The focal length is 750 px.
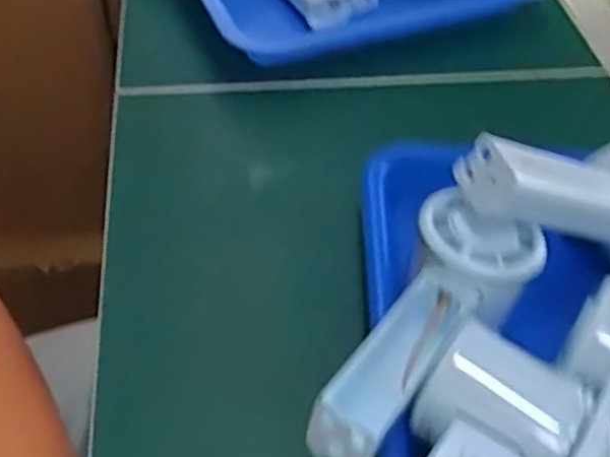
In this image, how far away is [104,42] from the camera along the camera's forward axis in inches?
22.39

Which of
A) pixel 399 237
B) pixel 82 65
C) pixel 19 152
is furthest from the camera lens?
pixel 19 152

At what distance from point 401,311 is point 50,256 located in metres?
0.50

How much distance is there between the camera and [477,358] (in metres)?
0.33

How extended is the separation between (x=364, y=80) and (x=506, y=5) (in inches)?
5.67

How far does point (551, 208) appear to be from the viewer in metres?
0.36

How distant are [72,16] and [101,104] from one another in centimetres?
7.8

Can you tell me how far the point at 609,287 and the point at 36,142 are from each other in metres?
0.48

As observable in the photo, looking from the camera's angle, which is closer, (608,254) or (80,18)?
(608,254)

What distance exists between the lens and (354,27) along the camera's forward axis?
0.55 metres

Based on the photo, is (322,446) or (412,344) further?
(412,344)

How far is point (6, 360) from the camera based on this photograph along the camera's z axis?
0.33 metres

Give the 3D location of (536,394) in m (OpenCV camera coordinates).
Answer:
(0.093, 0.067, 0.322)

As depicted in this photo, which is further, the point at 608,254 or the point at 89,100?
the point at 89,100

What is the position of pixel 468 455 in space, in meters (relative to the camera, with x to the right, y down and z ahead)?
(0.062, 0.087, 0.306)

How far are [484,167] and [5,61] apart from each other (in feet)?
1.42

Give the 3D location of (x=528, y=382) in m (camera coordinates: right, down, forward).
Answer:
(0.091, 0.062, 0.324)

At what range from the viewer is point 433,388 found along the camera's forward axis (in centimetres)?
32.4

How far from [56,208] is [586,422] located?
1.691ft

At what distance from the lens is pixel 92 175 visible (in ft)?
2.15

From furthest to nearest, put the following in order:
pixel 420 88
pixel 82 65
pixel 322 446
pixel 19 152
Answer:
pixel 19 152 → pixel 82 65 → pixel 420 88 → pixel 322 446

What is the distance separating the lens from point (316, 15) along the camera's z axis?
1.810ft

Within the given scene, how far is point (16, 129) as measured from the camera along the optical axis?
2.105 feet
